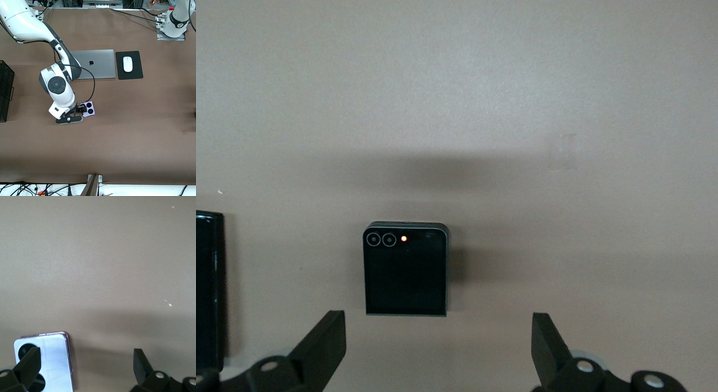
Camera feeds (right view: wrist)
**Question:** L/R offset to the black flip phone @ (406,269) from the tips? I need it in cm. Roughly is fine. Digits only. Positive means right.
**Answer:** -3

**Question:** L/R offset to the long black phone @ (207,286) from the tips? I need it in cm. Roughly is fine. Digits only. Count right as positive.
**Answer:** -21

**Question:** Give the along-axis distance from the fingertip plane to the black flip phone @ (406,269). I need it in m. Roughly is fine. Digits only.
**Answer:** 0.11

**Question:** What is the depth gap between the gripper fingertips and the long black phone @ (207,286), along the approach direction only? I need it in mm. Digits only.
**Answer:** 113

